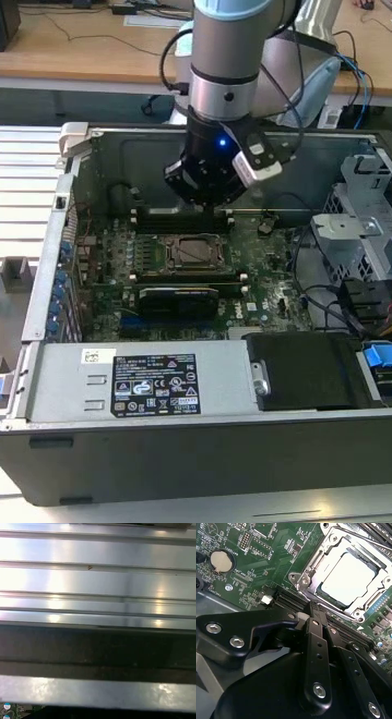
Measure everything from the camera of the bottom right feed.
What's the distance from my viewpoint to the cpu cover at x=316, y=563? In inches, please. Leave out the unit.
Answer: 6.0
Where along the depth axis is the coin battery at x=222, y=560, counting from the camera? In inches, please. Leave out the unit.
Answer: 6.2
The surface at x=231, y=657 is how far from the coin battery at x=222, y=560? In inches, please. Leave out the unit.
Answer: 4.8
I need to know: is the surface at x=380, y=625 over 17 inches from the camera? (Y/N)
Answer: N
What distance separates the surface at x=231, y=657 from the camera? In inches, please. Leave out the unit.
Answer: 2.6
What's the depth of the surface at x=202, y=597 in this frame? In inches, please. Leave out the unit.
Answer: 6.7
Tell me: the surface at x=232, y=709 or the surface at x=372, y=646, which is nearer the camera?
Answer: surface at x=232, y=709
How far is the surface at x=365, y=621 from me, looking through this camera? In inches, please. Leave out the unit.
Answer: 7.4
